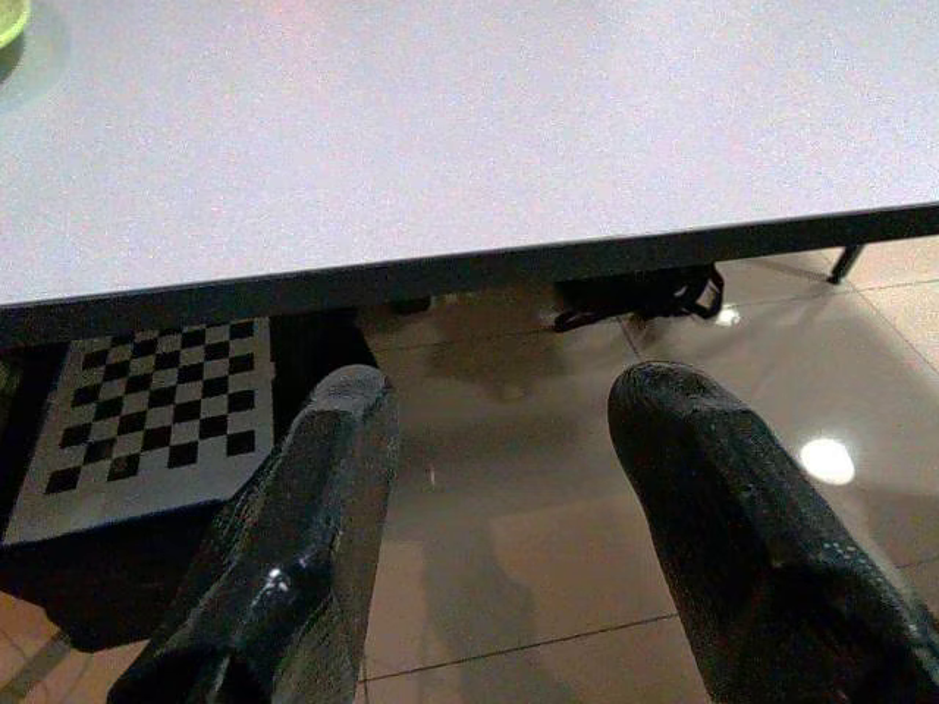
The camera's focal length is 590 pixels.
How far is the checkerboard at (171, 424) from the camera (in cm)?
66.2
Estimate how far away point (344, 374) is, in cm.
9.4
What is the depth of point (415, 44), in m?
0.260
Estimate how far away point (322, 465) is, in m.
0.068
